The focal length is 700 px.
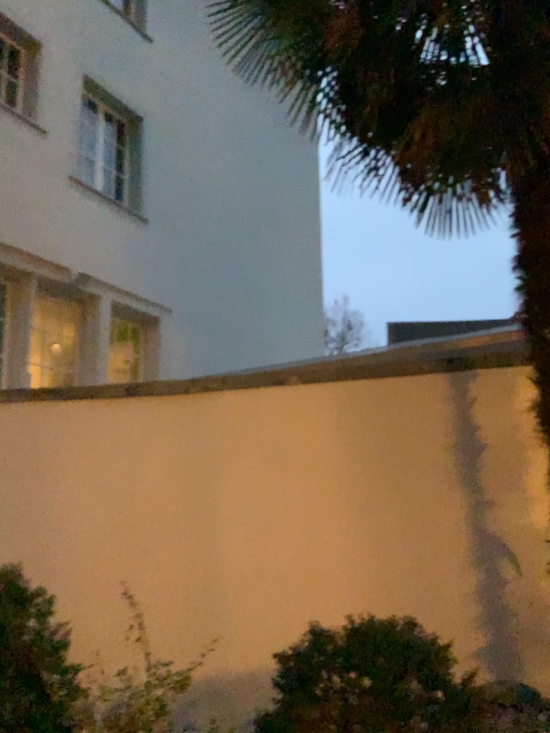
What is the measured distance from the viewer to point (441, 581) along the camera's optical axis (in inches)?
150

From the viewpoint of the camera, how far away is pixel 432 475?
399 centimetres

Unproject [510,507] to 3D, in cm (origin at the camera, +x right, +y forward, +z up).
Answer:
(130, 384, -78)

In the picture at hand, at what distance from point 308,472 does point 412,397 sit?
77 cm

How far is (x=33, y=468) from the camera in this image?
4.73 meters

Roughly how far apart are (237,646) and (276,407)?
4.62 feet

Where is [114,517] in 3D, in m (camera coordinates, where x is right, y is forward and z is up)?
(-1.03, 4.48, -0.97)

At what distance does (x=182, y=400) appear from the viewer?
4.54m

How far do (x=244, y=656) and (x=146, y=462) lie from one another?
4.41 feet

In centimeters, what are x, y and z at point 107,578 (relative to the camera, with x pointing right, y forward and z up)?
(-103, 435, -132)

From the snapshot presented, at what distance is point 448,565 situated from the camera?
3.84 meters

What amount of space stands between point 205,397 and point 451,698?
255 centimetres

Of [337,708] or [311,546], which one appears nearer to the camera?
[337,708]

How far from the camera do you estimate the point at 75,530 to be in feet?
14.8

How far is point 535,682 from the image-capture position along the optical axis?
11.6ft

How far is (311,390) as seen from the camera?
14.1 feet

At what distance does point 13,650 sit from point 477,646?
251 cm

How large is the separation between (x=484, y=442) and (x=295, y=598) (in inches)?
55.1

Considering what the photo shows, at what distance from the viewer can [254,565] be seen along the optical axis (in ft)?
13.6
